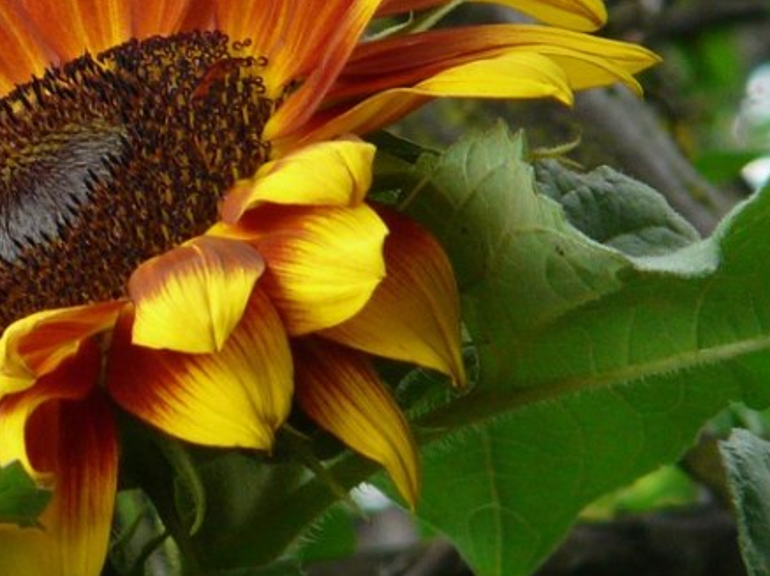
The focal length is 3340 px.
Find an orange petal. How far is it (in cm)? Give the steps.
Position in the image: (478, 67)
Opposite edges: (330, 88), (656, 55)
Apparent size = √((656 − 330)² + (88 − 55)²) = 328 px
Physical size ≈ 3.7 cm
Depth = focal length × physical size / apparent size = 3340 × 3.7 / 328 = 37.7 cm
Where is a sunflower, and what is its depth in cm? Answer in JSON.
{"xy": [66, 198], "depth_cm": 40.8}
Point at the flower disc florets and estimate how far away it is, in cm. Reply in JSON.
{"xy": [55, 201], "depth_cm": 40.9}
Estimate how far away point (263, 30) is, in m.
0.41
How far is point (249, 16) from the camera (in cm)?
41.3
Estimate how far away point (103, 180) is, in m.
0.41
